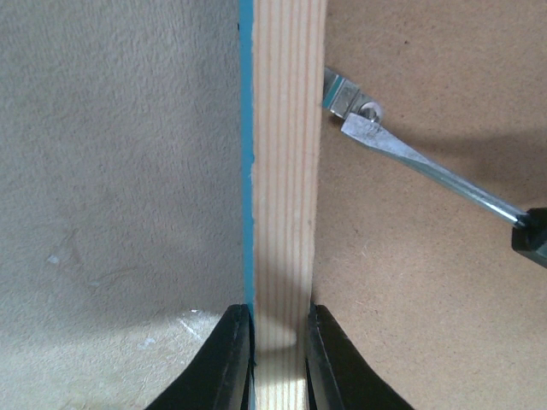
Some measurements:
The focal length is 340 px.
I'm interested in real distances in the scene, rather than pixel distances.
What is the Euclidean distance between pixel column 8, row 312 and pixel column 511, row 131?
My estimate is 14.6 cm.
Distance of pixel column 223, row 229 from the lens?
Around 9.3 cm.
For this image, determine the depth of pixel column 8, row 312.
Looks like 8.8 cm.
camera to pixel column 274, row 178 distance pls
I'd say 6.9 cm.
